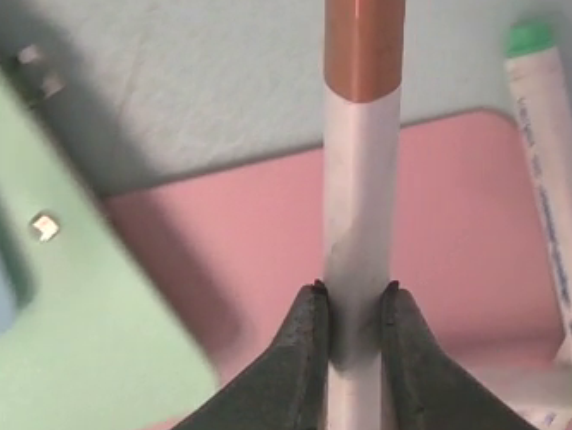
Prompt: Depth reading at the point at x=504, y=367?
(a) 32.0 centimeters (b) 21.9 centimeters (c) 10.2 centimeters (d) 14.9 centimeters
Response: b

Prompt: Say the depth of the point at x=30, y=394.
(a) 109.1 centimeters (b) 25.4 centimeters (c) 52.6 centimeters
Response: b

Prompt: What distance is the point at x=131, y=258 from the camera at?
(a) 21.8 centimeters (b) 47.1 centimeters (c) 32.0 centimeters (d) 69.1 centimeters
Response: a

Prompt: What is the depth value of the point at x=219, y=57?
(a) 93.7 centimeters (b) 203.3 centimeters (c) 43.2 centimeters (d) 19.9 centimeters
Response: d

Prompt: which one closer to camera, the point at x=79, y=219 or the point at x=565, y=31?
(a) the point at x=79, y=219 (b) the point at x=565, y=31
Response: b

